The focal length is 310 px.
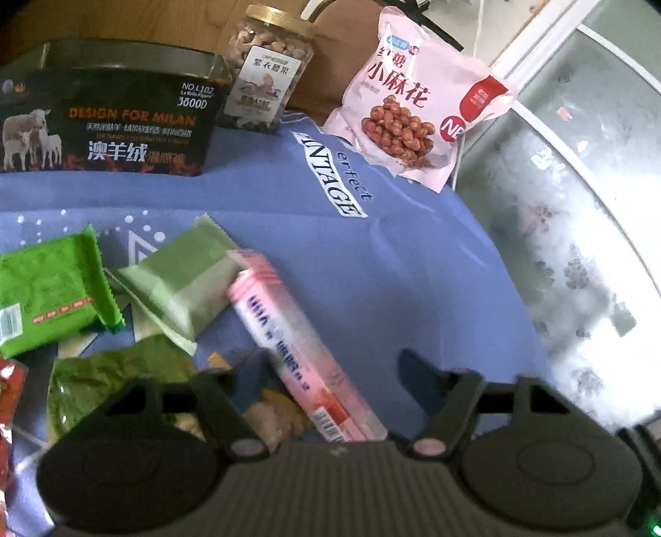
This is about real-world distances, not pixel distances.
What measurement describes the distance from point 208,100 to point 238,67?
0.128 m

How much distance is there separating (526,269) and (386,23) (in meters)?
0.487

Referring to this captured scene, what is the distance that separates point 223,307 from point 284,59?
27.5 cm

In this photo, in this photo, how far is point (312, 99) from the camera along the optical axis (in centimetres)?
40.4

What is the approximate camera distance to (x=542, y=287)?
0.486 meters

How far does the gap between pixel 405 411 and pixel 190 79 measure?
269 mm

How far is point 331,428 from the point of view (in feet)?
0.456

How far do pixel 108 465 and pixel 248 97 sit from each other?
0.347 meters

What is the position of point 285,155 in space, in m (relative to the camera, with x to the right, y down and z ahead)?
(-0.058, -0.141, 0.314)

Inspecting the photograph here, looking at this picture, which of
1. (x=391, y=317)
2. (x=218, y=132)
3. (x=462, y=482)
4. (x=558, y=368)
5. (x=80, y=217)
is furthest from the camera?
(x=558, y=368)

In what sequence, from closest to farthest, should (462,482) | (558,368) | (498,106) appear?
(462,482)
(498,106)
(558,368)

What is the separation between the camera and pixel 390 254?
0.280m

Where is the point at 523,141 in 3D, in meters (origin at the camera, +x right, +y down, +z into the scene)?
(0.364, -0.280, 0.480)

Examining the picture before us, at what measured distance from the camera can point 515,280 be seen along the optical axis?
0.528 metres

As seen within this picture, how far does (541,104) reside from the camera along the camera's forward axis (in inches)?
17.04

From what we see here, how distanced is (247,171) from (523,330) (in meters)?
0.407

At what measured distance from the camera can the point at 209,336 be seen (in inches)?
6.05

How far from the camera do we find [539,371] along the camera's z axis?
1.121ft

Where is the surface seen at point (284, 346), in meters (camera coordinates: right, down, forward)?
(-0.027, 0.031, 0.149)

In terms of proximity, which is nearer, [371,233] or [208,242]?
[208,242]

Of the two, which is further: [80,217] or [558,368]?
[558,368]

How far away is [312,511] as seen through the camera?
42 millimetres

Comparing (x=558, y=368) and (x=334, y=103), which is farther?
(x=558, y=368)
